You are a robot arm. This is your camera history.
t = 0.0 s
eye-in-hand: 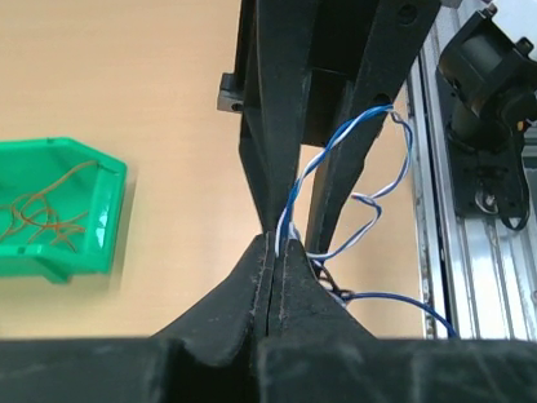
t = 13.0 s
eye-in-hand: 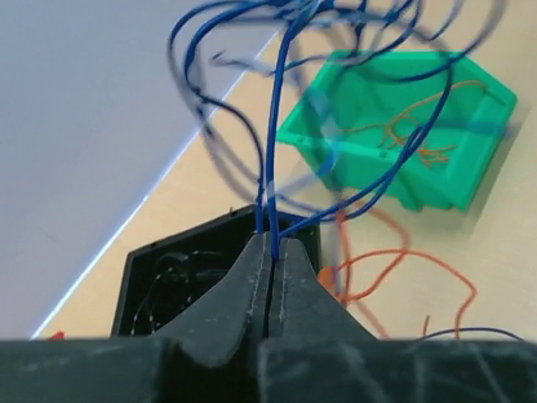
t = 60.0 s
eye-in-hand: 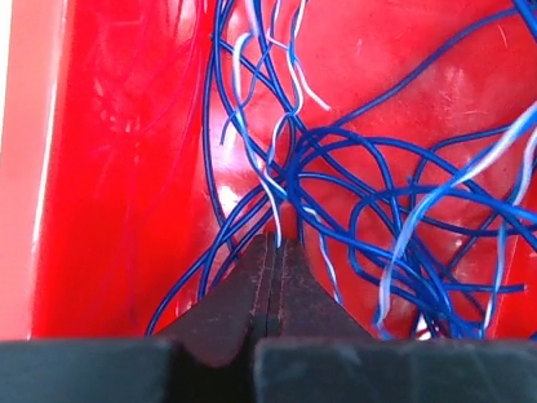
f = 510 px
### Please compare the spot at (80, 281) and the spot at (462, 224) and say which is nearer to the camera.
The spot at (80, 281) is nearer.

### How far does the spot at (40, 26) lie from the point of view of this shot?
Estimated at 8.5cm.

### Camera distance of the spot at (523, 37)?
14.4cm.

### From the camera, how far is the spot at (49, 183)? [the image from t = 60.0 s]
Looks like 9.0cm.

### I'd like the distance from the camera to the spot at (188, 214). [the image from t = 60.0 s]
I'd say 15.6cm.

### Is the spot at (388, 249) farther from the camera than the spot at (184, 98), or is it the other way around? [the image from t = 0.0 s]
The farther one is the spot at (184, 98).

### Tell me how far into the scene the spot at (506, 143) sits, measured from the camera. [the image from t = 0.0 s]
Roughly 49.9cm.

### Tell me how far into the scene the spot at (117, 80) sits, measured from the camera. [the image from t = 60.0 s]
Roughly 10.6cm.

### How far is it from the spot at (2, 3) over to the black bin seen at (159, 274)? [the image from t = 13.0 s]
About 31.8cm.

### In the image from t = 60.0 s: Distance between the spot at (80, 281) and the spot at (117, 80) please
Roughly 4.2cm in a straight line.

